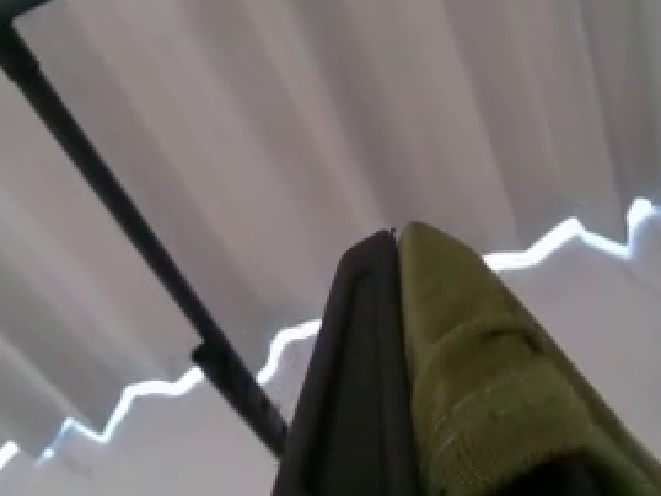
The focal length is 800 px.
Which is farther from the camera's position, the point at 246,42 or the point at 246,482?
the point at 246,482

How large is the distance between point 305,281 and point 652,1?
2.780 feet

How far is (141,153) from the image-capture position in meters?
1.438

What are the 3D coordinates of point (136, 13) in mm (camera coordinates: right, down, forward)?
(-305, -370, 1272)

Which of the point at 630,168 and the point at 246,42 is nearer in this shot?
the point at 246,42

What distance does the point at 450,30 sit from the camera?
1367 millimetres

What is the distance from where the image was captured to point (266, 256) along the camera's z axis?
5.409 ft

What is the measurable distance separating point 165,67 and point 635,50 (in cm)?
82.2

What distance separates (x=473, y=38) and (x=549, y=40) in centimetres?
13.7

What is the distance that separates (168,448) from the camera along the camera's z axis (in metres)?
1.703

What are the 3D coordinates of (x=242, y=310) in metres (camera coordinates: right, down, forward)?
(-0.189, 0.139, 1.729)

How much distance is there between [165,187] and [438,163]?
52.5cm

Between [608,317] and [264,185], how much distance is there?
0.715 m

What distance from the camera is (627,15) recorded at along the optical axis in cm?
137.6

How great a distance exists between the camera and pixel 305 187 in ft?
5.064

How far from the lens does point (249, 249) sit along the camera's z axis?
5.340ft

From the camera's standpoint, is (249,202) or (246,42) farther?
(249,202)

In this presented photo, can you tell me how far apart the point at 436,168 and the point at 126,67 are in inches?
23.97

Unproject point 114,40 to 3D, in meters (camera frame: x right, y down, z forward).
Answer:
(-0.347, -0.335, 1.298)

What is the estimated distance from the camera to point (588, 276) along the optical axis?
63.86 inches

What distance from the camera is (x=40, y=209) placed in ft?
4.835
